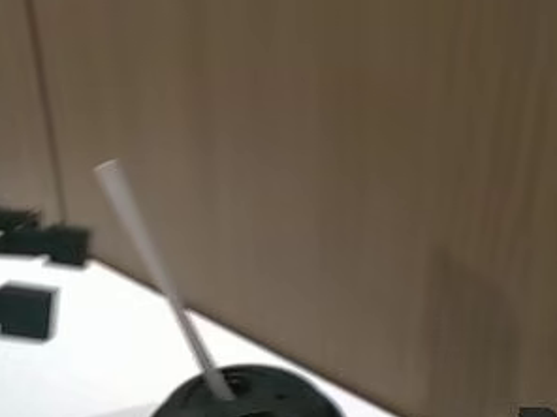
Question: Distance between the surface at (x=273, y=2) and the surface at (x=411, y=21) please
a: 0.356 m b: 0.090 m c: 0.179 m
Answer: b: 0.090 m

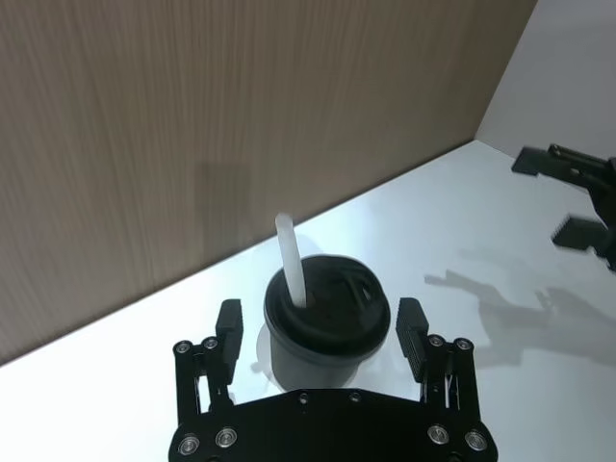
Question: Distance between the cup at (x=326, y=328) and the surface at (x=568, y=190) please
a: 0.642 m b: 0.322 m
Answer: a: 0.642 m

